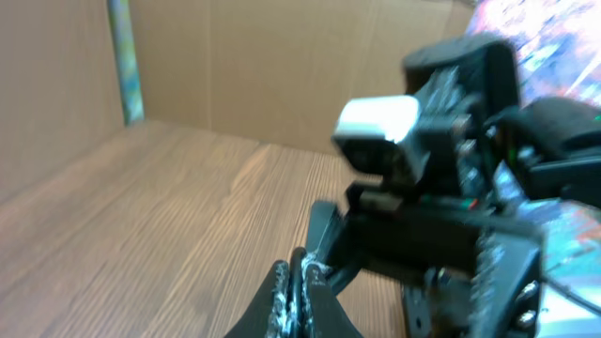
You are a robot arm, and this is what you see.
[request] The surface at (x=461, y=145) from the surface at (x=165, y=27), distance? Tell me briefly.
[reply] 83.4 centimetres or so.
[request] Please report the distance between the lens and the surface at (x=515, y=83). Tell me briefly.
[reply] Estimated at 19.9 centimetres.
[request] If you stretched a string from the surface at (x=515, y=83) straight to the surface at (x=465, y=263), how long would it be? Tell me briefly.
[reply] Approximately 12.4 centimetres.
[request] How do the surface at (x=375, y=141) and the surface at (x=516, y=120) compare, which is closer to the camera? Tell me briefly.
[reply] The closer one is the surface at (x=375, y=141).
[request] If you measured from the camera, how much farther would the surface at (x=165, y=27) be than the surface at (x=465, y=263)? Tell me briefly.
[reply] 60.3 centimetres.
[request] Tell me how far into the scene the surface at (x=214, y=53) sits, measured from the camera. Tell me briefly.
[reply] About 78.3 centimetres.
